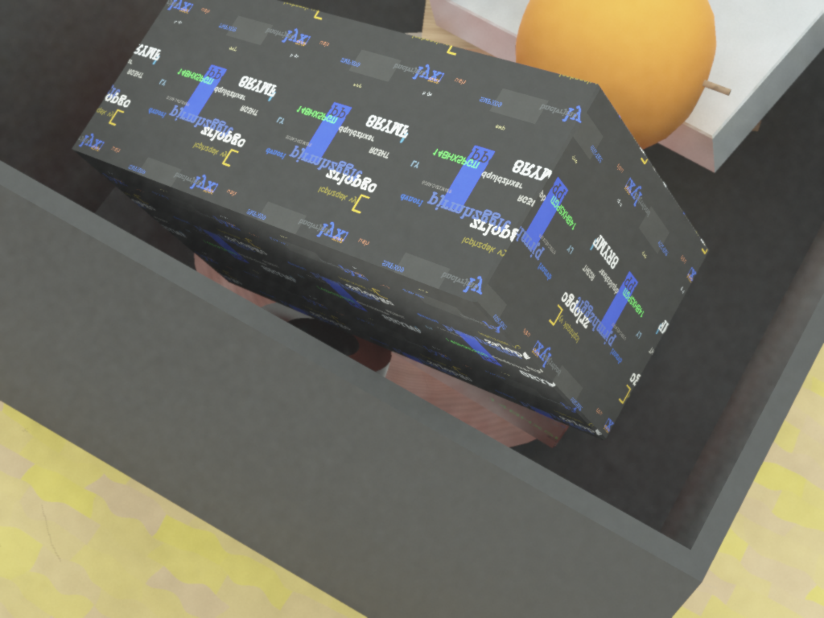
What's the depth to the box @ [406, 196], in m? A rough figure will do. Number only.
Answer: 0.46
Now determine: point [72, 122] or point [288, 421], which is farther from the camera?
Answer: point [72, 122]
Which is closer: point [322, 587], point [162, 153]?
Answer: point [162, 153]
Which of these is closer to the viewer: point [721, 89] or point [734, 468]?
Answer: point [734, 468]
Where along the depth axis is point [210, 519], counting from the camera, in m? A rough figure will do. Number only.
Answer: 0.68
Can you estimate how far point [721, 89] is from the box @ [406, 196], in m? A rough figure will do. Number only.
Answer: 0.18
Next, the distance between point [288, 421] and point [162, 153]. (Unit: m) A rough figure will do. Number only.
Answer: 0.09
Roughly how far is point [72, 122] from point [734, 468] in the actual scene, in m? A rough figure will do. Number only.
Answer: 0.32
